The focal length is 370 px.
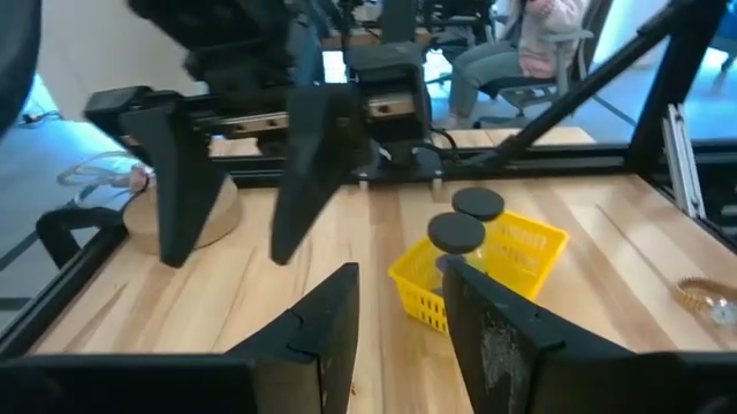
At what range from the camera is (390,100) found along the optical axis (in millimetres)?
180

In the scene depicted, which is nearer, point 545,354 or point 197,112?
point 545,354

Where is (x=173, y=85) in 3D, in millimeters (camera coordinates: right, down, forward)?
(-194, -123, 363)

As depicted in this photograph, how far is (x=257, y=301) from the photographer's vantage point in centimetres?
37.9

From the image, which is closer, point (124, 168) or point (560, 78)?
point (124, 168)

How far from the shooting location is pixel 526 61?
201.7 centimetres

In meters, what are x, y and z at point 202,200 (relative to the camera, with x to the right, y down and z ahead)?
(-0.089, -0.005, 0.197)

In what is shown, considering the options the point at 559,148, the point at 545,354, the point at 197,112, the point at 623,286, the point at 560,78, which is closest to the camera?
the point at 545,354

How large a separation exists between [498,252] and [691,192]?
289 millimetres

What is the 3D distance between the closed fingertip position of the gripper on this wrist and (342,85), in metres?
0.093

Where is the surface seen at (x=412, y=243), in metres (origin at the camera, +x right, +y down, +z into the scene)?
(0.050, 0.039, 0.447)

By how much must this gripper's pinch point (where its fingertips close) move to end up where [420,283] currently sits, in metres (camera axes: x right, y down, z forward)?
(0.037, 0.049, 0.241)

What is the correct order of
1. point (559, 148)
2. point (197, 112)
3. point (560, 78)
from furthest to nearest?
point (560, 78) > point (559, 148) > point (197, 112)

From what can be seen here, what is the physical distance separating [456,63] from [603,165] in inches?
73.82

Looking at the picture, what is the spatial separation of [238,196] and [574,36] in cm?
201.3

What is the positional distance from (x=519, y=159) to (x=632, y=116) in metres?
2.980

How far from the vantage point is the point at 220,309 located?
1.222 ft

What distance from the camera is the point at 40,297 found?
37.2 centimetres

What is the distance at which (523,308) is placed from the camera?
0.243 feet

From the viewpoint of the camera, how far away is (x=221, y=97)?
19.2 centimetres

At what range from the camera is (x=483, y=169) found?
0.557m

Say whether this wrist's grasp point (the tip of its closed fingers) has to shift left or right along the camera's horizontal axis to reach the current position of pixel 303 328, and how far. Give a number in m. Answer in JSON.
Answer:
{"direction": "left", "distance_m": 0.022}

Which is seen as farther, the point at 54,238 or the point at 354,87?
the point at 54,238

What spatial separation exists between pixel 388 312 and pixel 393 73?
255 millimetres

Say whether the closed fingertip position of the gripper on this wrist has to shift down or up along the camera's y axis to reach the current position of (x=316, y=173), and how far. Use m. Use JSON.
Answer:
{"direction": "up", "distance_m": 0.036}

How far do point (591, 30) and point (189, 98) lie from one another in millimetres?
2369

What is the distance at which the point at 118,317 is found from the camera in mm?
367
